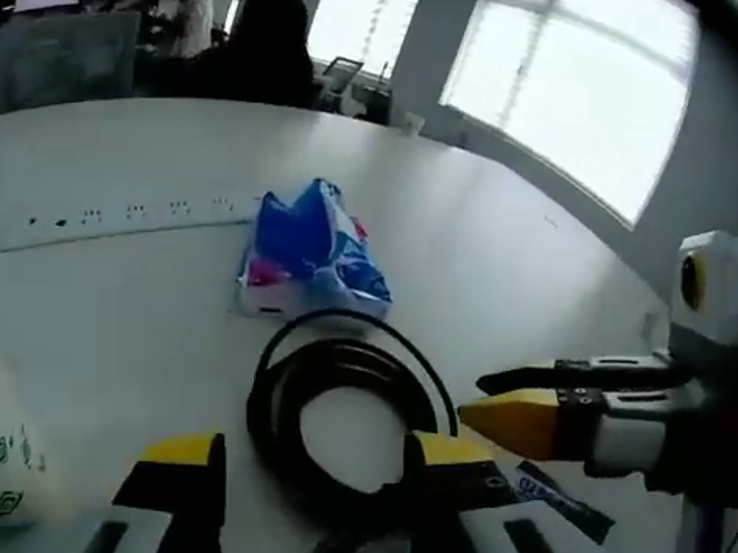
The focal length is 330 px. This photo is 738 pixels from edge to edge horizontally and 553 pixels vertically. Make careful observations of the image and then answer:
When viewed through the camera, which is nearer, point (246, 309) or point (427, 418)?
point (427, 418)

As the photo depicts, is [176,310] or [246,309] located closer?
[176,310]

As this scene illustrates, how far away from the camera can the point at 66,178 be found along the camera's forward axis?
0.248m

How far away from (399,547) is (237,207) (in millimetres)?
311

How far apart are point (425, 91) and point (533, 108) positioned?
3.610ft

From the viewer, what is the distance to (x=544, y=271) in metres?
0.466

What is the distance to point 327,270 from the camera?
0.682 ft

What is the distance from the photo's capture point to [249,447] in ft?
0.458

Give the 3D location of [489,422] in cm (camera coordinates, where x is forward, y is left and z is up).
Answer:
(13.2, -5.6, -6.5)

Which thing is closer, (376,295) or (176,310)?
(176,310)

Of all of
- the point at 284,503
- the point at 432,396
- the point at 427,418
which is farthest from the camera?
the point at 432,396

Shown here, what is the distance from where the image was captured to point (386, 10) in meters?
2.811

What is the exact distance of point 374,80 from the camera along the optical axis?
3.173 m

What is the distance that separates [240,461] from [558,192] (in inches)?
94.80

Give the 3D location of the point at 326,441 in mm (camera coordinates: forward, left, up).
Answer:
(158, 21, -87)

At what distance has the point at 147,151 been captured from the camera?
0.352 m

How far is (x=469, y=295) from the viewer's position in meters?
0.324

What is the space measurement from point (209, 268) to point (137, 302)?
0.063m

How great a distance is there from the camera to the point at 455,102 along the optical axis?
256.9 centimetres

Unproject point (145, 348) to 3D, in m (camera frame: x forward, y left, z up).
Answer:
(0.156, 0.128, -0.042)

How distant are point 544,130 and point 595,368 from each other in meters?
2.498

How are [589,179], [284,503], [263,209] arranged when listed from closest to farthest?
[284,503] → [263,209] → [589,179]

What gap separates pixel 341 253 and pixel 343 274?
0.064 feet
